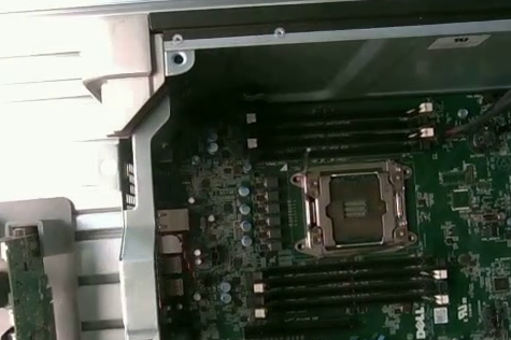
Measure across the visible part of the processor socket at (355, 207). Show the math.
Actual span ≈ 8.4 cm
Edge pixels: (305, 212), (405, 204)
Apparent span = √((405 − 305)² + (212 − 204)²) = 100 px
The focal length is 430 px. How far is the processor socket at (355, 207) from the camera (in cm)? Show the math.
Depth = focal length × actual span ÷ apparent span = 430 × 8.4 ÷ 100 = 36.1 cm
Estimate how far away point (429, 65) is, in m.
0.289
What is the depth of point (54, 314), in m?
0.351
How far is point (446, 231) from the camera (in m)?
0.356
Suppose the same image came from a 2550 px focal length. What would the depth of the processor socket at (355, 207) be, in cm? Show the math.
Depth = focal length × actual span ÷ apparent span = 2550 × 8.4 ÷ 100 = 214.2 cm
